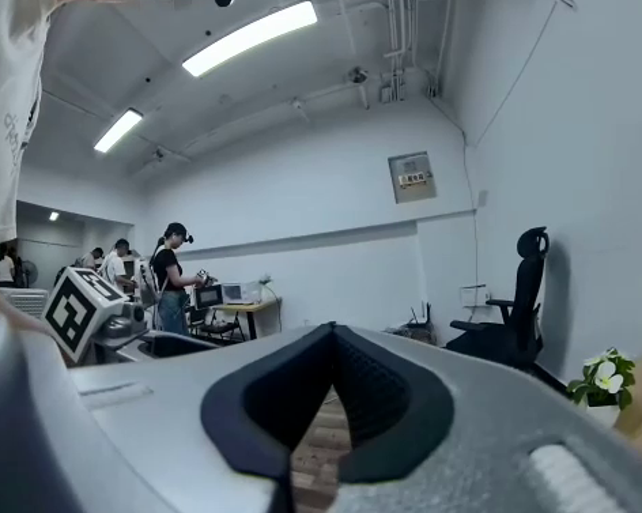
[INFO] the spot at pixel (x=367, y=90) depth estimate: 6 ft
[INFO] larger camera distance the spot at pixel (x=459, y=154) or the spot at pixel (x=159, y=204): The spot at pixel (x=159, y=204)
[INFO] which nearer the spot at pixel (x=491, y=124) or the spot at pixel (x=372, y=309): The spot at pixel (x=491, y=124)
[INFO] point-to-point distance the spot at pixel (x=367, y=90)–the spot at pixel (x=377, y=61): 1 ft
[INFO] the spot at pixel (x=324, y=83) distance from lens: 6 ft
[INFO] the spot at pixel (x=324, y=83) ↔ the spot at pixel (x=491, y=124) distance: 6 ft
[INFO] dist the spot at pixel (x=372, y=309) to the spot at pixel (x=159, y=204): 13 ft
